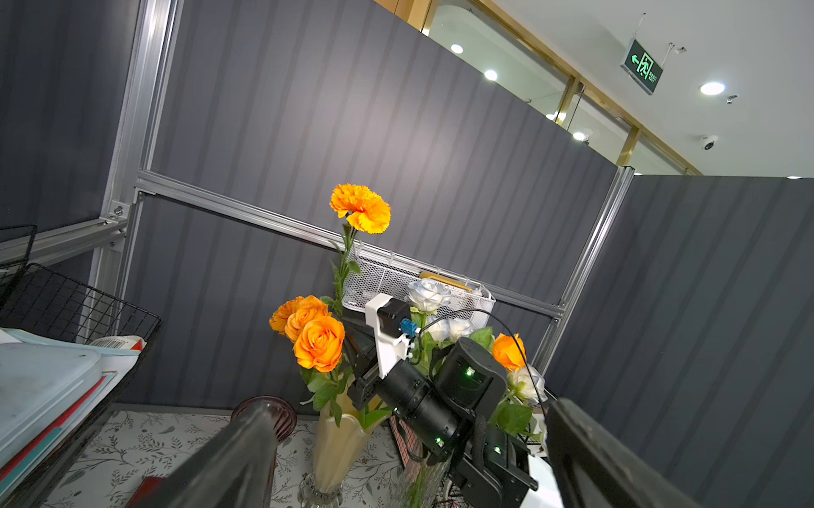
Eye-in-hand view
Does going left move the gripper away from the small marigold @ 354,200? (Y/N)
N
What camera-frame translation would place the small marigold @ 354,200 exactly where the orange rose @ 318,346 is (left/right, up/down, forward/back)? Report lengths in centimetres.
4.6 cm to the left; 17.9 cm down; 0.6 cm back
